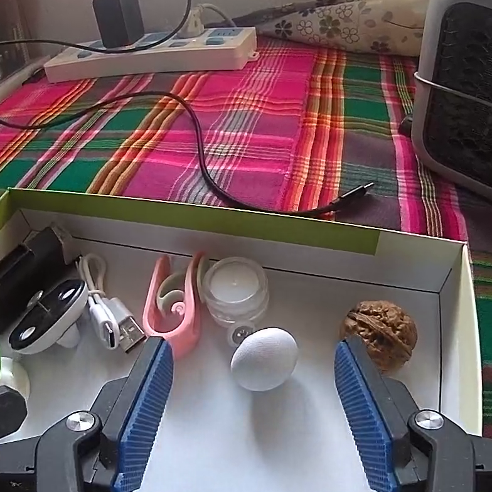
Suppose we store range-from-camera for the matte white egg at (265, 359) and the power strip. Which gets the maximum of the two ranges, the matte white egg at (265, 359) or the power strip?
Options: the matte white egg | the power strip
the power strip
Scanning this photo from top to bottom, which do you reach first, the matte white egg at (265, 359) or the power strip?
Options: the matte white egg | the power strip
the power strip
Stretching a string straight from the camera to each, which of the matte white egg at (265, 359) or the power strip needs more string?
Options: the power strip | the matte white egg
the power strip
